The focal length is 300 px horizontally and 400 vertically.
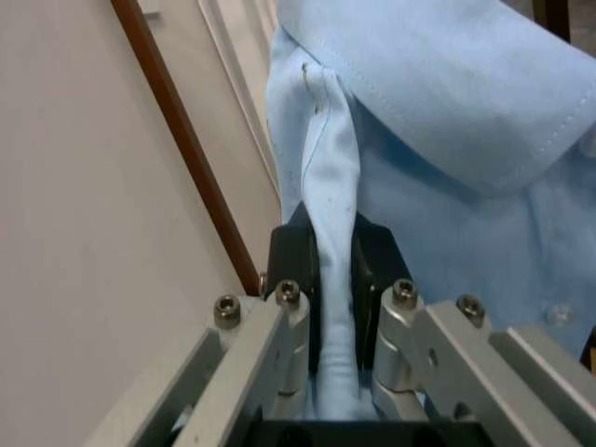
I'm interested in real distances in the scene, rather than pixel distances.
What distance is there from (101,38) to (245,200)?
50.3 centimetres

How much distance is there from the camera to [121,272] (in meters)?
0.573

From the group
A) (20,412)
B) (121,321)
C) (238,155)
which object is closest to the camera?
(20,412)

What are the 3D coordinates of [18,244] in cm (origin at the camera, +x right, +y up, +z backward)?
(-41.0, -2.2, -44.1)

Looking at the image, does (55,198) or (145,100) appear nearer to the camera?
(55,198)

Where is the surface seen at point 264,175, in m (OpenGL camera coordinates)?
(-0.116, 0.140, -1.156)

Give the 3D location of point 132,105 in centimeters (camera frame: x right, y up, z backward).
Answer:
(-37.3, 20.4, -68.7)

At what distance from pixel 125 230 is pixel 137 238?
27 mm

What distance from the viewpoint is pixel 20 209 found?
454 millimetres

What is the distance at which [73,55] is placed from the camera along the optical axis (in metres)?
0.588

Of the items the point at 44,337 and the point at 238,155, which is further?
the point at 238,155

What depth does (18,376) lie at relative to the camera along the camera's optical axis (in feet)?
1.341

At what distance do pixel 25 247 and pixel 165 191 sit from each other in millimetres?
296

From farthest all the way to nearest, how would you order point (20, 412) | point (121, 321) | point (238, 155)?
point (238, 155) > point (121, 321) > point (20, 412)

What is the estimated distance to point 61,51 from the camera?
572 mm

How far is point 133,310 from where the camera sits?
22.79 inches

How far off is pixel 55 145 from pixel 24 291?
0.197 metres

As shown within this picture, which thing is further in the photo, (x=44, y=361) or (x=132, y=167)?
(x=132, y=167)

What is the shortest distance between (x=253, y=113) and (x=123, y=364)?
764 millimetres

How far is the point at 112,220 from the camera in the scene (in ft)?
1.906

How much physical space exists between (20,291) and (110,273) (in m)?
0.135

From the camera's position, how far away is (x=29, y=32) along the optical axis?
20.88 inches

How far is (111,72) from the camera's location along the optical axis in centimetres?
65.5
